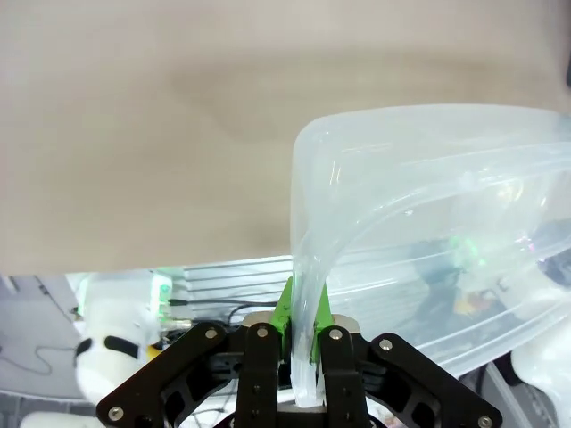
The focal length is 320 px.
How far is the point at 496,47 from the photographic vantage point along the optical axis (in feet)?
0.987

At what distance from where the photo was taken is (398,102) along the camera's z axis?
326mm

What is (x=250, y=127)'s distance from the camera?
1.018ft

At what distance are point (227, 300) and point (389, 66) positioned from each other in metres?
0.529

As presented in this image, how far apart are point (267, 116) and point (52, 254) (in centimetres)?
31.8

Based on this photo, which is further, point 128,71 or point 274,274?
point 274,274

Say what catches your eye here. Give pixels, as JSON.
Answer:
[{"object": "tub wall", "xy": [428, 233]}]

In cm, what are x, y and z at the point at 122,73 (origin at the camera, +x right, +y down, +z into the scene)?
(-14.8, -13.2, 24.8)

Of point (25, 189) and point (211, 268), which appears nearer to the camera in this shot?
point (25, 189)

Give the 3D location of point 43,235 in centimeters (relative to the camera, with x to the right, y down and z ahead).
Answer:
(-29.8, 2.1, 31.9)

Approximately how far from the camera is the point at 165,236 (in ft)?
1.189

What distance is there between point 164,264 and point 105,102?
0.691 ft

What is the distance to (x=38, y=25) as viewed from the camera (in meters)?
0.194

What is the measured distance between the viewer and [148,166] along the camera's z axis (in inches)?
12.14

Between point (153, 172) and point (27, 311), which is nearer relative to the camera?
point (153, 172)

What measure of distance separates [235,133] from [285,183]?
0.082 meters

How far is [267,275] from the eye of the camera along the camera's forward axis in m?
0.644

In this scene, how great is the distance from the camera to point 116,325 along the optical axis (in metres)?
0.423
